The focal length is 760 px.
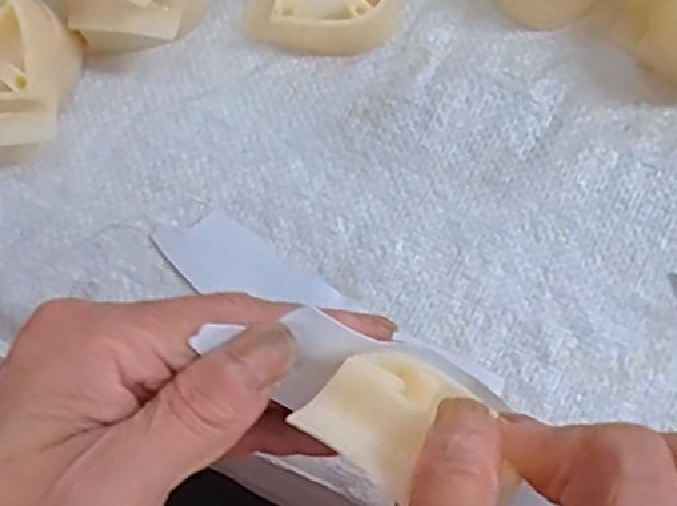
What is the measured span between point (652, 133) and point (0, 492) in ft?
0.898

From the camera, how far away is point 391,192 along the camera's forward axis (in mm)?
308

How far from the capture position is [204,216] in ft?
0.985

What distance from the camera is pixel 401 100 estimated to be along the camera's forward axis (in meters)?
0.314

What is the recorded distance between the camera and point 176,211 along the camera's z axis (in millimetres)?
300

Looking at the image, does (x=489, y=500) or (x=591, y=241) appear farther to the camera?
(x=591, y=241)

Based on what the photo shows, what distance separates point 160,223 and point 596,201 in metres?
0.174

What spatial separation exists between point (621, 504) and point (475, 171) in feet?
0.619

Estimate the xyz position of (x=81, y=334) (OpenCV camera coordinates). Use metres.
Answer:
(-0.055, 0.017, 0.163)

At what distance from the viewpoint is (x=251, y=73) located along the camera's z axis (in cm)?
31.6

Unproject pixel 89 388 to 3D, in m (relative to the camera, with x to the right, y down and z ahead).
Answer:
(-0.052, 0.028, 0.161)

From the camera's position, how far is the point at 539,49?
322mm

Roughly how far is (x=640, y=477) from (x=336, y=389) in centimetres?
6.5

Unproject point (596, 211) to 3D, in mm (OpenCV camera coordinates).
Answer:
(103, -17, 308)

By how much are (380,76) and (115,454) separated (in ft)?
0.680

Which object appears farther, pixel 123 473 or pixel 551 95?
pixel 551 95

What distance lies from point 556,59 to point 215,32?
0.145m

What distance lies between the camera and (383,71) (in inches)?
12.49

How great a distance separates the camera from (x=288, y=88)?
1.033ft

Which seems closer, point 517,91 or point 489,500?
point 489,500

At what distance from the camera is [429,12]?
32.5 centimetres
